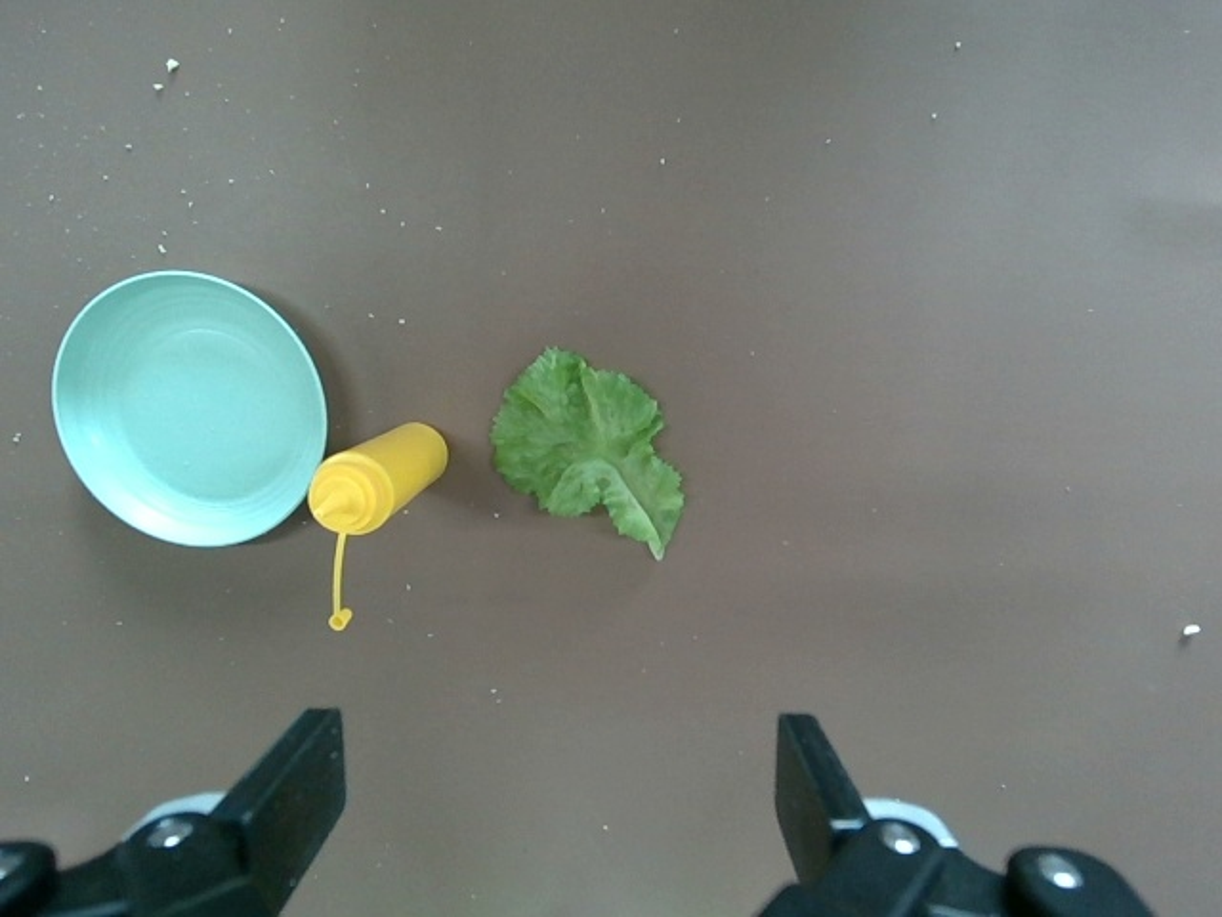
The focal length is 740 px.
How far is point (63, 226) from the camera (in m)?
0.525
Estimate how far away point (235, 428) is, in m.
0.548
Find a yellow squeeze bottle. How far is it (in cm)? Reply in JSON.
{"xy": [367, 482], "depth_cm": 40.4}
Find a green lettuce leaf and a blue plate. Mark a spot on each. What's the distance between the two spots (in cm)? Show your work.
Green lettuce leaf: pixel (575, 428), depth ≈ 53.9 cm
Blue plate: pixel (188, 402), depth ≈ 54.4 cm
Gap in the image plane ≈ 28.9 cm
Depth gap = 54.4 − 53.9 = 0.5 cm
Total distance = √(gap in the image plane² + depth gap²) = √(28.9² + 0.5²) = 28.9 cm
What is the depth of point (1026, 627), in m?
0.571
